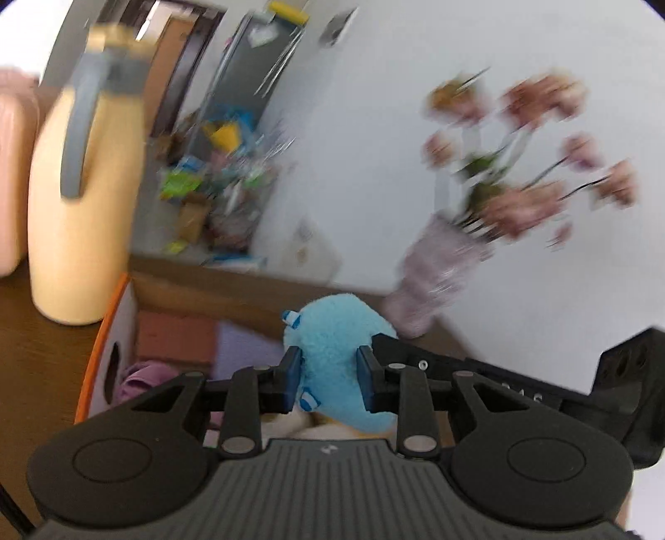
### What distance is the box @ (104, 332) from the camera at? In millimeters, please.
About 213 mm.

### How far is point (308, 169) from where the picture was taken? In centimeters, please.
Roughly 161.1 cm from the viewpoint.

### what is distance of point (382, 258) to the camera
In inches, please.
Close to 41.4 in.

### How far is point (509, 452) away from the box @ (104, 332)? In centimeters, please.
I'd say 28.5 cm.

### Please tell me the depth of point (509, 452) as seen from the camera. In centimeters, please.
Point (509, 452) sits about 4.9 cm away.

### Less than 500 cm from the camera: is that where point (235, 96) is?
yes

